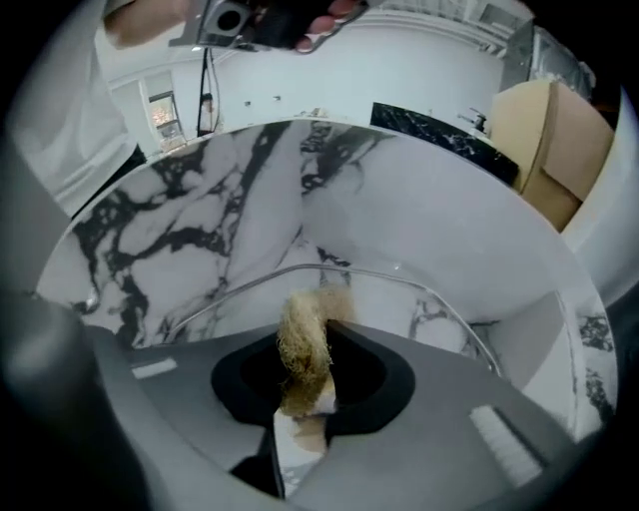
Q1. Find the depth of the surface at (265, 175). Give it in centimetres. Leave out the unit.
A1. 11.2

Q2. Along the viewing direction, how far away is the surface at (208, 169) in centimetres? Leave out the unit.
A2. 7.1

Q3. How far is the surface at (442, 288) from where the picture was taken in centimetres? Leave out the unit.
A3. 15.0

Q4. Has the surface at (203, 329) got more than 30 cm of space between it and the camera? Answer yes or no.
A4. no

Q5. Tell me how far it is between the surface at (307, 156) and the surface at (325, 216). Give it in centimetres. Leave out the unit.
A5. 7.1

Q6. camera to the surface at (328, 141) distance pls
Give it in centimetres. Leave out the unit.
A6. 11.4

